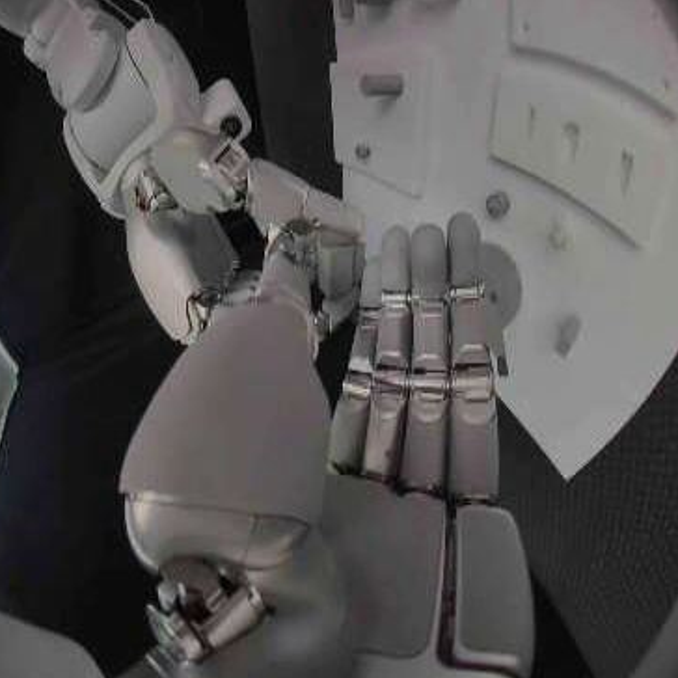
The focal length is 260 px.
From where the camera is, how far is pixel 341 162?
11.35 inches

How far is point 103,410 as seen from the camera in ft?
2.52

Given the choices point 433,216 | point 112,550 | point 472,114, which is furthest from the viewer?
point 112,550

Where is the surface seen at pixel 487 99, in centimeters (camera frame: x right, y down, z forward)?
(11.1, -13.5, 13.6)

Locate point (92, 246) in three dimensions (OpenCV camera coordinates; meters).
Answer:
(-1.319, -0.393, 0.928)

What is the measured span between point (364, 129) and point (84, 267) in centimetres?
162.3

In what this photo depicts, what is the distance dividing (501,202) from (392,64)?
0.447ft

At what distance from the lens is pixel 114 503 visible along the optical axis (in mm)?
565

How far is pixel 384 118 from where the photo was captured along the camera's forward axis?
21.0cm

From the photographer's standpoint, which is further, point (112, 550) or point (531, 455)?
point (112, 550)

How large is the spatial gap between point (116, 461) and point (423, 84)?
3.662 feet

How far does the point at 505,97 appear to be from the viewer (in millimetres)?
125

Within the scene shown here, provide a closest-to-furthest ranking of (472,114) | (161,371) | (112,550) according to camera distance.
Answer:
(472,114) → (112,550) → (161,371)

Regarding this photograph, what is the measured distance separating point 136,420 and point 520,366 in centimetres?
109.3

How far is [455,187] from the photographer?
19.1 centimetres

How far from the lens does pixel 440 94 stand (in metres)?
0.16

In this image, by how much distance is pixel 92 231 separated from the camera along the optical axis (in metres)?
0.88

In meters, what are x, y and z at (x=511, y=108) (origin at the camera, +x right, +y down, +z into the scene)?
(0.122, -0.123, 0.126)

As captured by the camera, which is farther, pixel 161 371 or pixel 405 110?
pixel 161 371

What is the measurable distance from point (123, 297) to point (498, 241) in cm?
176.2

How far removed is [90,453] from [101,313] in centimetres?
87.9

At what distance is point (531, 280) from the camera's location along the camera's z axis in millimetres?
166

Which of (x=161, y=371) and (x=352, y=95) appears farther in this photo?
(x=161, y=371)
